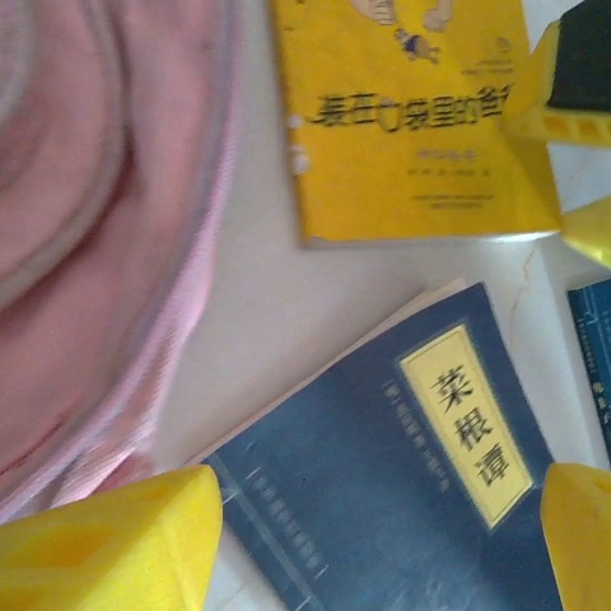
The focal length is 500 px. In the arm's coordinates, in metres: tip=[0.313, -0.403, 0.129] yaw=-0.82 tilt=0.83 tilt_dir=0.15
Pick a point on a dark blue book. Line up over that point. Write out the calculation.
Dark blue book: pixel (385, 493)
Spot straight below the gripper: (233, 453)
Offset right in the image ≈ 0.061 m
Offset up in the image ≈ -0.018 m
Image right, in the arm's axes = (cos(yaw), sin(yaw)) = (cos(-0.82), sin(-0.82)) = (0.682, -0.731)
Image up, in the arm's axes = (-sin(yaw), cos(yaw)) = (0.731, 0.682)
Move = offset right × image right + offset up × image up = 0.061 × (0.682, -0.731) + (-0.018) × (0.731, 0.682) = (0.028, -0.057) m
Target = tip + move = (0.313, -0.403) + (0.028, -0.057) = (0.341, -0.460) m
Length of the move = √(0.028² + (-0.057)²) = 0.064 m
Lined up before the move (within 0.02 m)? 0.064 ≥ 0.02, so no
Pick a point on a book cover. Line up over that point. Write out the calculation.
Book cover: pixel (395, 85)
Spot straight below the gripper: (233, 453)
Offset right in the image ≈ 0.064 m
Offset up in the image ≈ 0.162 m
Image right, in the arm's axes = (cos(yaw), sin(yaw)) = (cos(-0.82), sin(-0.82)) = (0.682, -0.731)
Image up, in the arm's axes = (-sin(yaw), cos(yaw)) = (0.731, 0.682)
Move = offset right × image right + offset up × image up = 0.064 × (0.682, -0.731) + 0.162 × (0.731, 0.682) = (0.162, 0.064) m
Target = tip + move = (0.313, -0.403) + (0.162, 0.064) = (0.475, -0.339) m
Length of the move = √(0.162² + 0.064²) = 0.174 m
Lined up before the move (within 0.02 m)? 0.174 ≥ 0.02, so no
